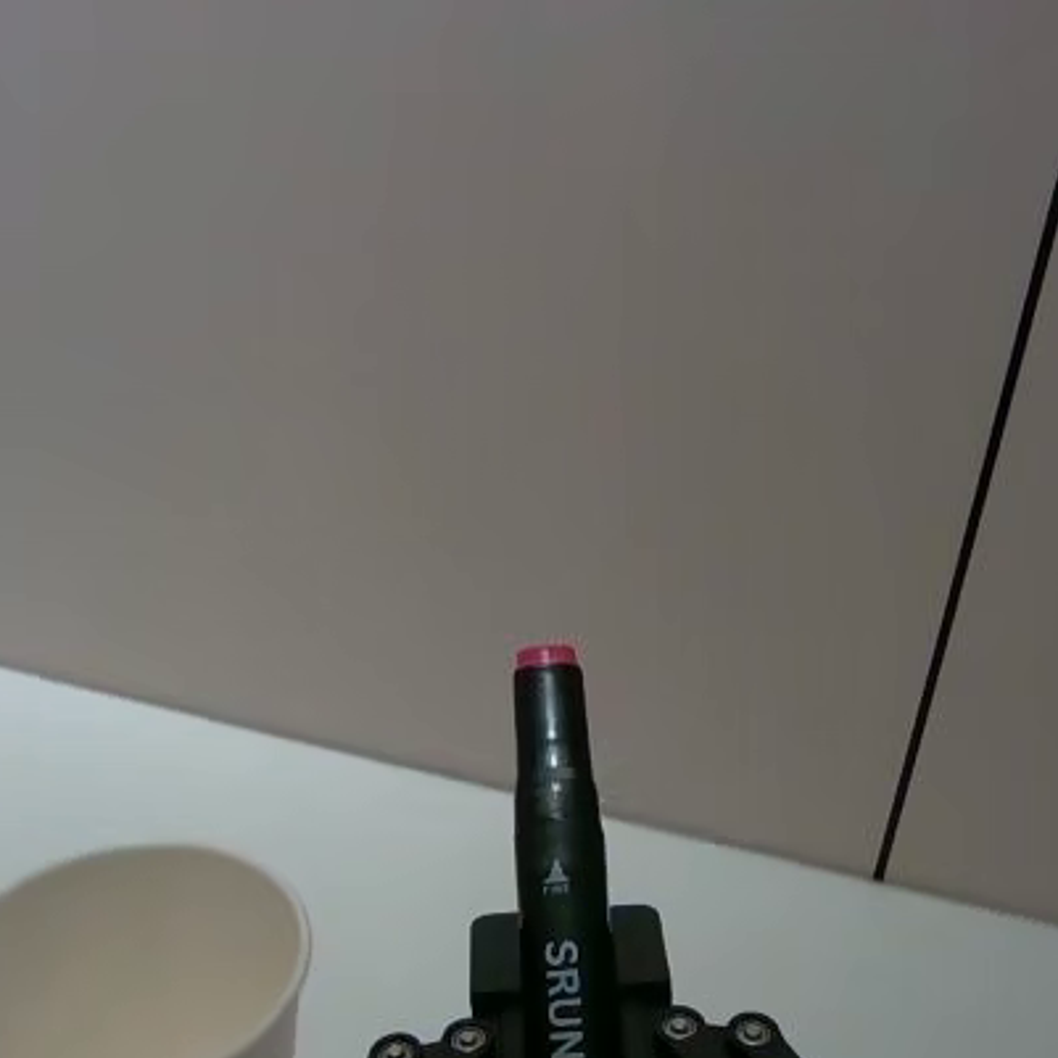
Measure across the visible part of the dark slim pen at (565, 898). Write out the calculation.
Real size ≈ 1.3 cm
Edge pixels: (520, 901), (604, 897)
Apparent size = √((604 − 520)² + (901 − 897)²) = 84 px
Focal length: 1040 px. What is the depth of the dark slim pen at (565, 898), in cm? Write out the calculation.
Depth = focal length × real size / apparent size = 1040 × 1.3 / 84 = 16.1 cm
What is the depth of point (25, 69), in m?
0.431
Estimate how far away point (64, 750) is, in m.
0.520
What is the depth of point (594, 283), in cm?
39.6
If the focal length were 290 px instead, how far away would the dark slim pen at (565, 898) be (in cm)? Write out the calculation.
Depth = focal length × real size / apparent size = 290 × 1.3 / 84 = 4.5 cm
